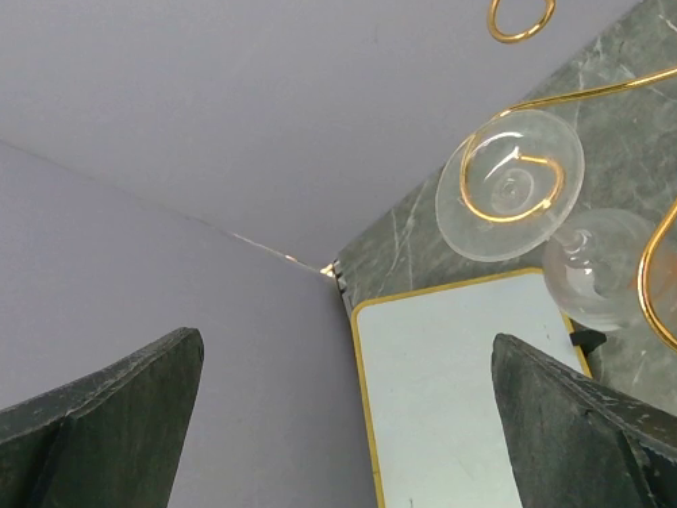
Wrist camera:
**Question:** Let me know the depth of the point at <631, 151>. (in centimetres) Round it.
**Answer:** It's roughly 54 cm from the lens.

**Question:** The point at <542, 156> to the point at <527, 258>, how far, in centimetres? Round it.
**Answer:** Somewhere around 39 cm.

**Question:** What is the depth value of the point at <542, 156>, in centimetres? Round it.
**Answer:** 22 cm, roughly.

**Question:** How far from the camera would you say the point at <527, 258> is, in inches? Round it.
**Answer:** That's 23 in.

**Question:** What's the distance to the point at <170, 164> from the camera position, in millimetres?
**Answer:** Around 626 mm.

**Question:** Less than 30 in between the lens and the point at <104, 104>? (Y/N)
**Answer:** Y

